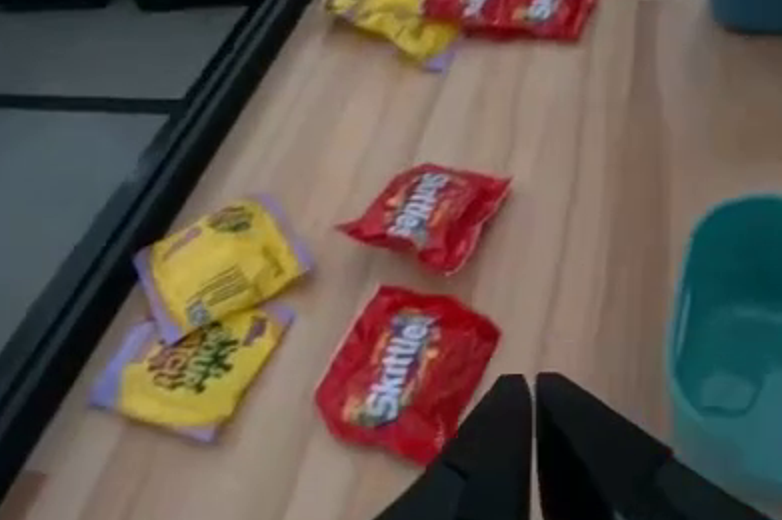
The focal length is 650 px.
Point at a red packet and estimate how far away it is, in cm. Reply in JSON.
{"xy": [411, 359], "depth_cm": 27.9}
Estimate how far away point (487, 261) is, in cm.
32.2
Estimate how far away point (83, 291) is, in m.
0.329
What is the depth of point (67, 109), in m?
1.984
